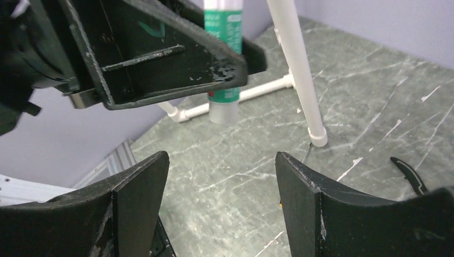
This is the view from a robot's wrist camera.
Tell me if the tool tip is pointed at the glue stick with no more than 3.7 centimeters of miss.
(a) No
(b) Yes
a
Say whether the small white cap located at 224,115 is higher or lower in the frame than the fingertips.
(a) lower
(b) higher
b
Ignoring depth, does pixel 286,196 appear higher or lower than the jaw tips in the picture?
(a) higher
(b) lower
b
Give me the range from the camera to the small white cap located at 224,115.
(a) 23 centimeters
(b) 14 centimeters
b
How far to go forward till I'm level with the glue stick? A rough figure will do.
3 centimeters
